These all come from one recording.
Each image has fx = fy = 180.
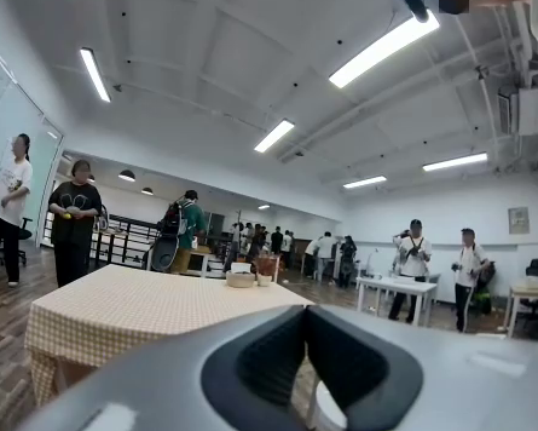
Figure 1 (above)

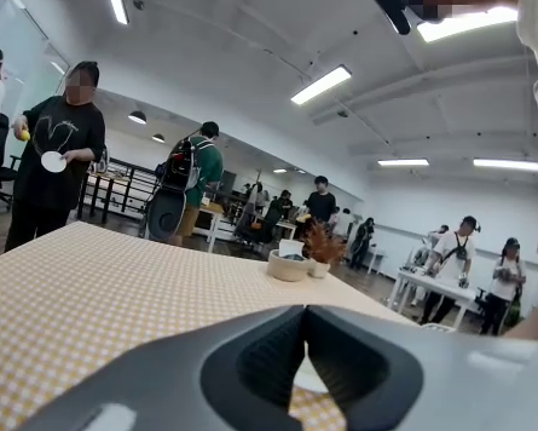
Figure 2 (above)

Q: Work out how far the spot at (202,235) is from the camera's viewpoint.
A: The spot at (202,235) is at a depth of 3.62 m.
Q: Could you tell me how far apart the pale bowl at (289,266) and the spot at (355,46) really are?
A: The 3D distance between the pale bowl at (289,266) and the spot at (355,46) comes to 3.09 m.
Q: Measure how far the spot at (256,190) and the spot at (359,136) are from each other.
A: Between the spot at (256,190) and the spot at (359,136), the distance is 2.83 m.
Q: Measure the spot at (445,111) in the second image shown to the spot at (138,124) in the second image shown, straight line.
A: Taking depth into account, the spot at (445,111) in the second image shown and the spot at (138,124) in the second image shown are 6.45 m apart.
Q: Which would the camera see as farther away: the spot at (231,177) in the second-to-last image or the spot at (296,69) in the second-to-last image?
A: Seen from the camera, of the spot at (231,177) in the second-to-last image and the spot at (296,69) in the second-to-last image the further one is the spot at (231,177) in the second-to-last image.
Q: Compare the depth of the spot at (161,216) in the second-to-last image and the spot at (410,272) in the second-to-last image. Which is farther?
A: Of the pair the spot at (161,216) in the second-to-last image and the spot at (410,272) in the second-to-last image, the one farther out is the spot at (161,216) in the second-to-last image.
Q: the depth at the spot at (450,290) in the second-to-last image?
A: The distance from the camera to the spot at (450,290) in the second-to-last image is 2.75 m.
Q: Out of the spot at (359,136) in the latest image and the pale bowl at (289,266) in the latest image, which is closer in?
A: When the spot at (359,136) in the latest image and the pale bowl at (289,266) in the latest image are compared by distance to the camera, the closer is the pale bowl at (289,266) in the latest image.
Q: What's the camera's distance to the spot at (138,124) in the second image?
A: From where the picture was taken, the spot at (138,124) in the second image is about 3.88 m away.
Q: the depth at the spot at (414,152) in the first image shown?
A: Relative to the camera, the spot at (414,152) in the first image shown sits at a depth of 3.08 m.
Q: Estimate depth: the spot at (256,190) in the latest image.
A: In camera coordinates, the spot at (256,190) in the latest image has a depth of 3.52 m.
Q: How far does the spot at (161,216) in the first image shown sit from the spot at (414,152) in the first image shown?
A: The vector from the spot at (414,152) in the first image shown to the spot at (161,216) in the first image shown has a length of 6.61 m.
